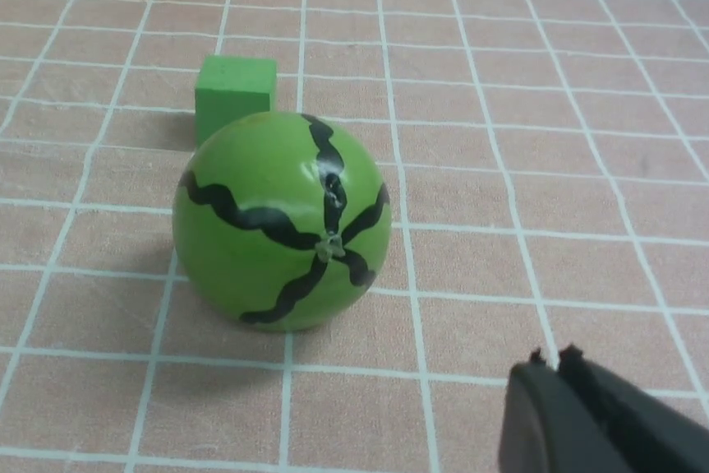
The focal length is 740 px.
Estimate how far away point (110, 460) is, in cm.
24.1
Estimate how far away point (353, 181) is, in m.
0.237
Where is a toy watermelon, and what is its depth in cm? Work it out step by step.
Pixel: (281, 200)
Edges: (276, 330), (288, 113)
Apparent size = sqrt((288 - 276)^2 + (330 - 113)^2) = 217 px
Physical size ≈ 7.3 cm
Depth = focal length * physical size / apparent size = 740 * 7.3 / 217 = 24.9 cm
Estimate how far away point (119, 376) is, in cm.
26.5
